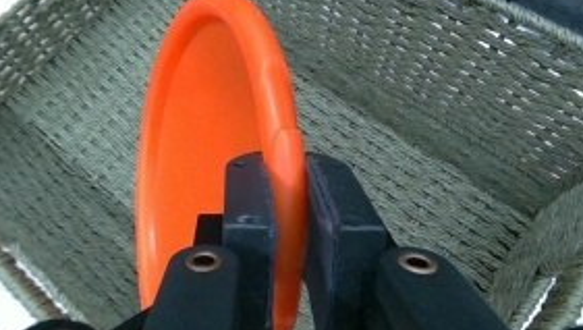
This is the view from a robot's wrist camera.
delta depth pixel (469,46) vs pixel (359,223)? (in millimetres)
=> 198 mm
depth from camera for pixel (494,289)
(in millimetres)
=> 287 mm
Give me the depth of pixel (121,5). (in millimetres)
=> 389 mm
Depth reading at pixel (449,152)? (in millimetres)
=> 335 mm
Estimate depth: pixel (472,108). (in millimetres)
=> 313 mm
